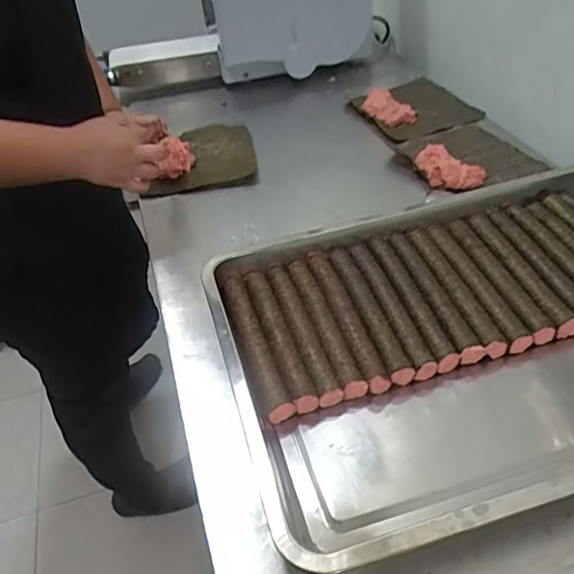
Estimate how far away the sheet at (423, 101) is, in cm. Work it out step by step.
Opposite edges: (350, 100), (485, 115)
Real size ≈ 23.1 cm
Apparent size = √((485 − 350)² + (115 − 100)²) = 136 px
Focal length ≈ 560 px
Distance = focal length × real size / apparent size = 560 × 23.1 / 136 = 95.1 cm
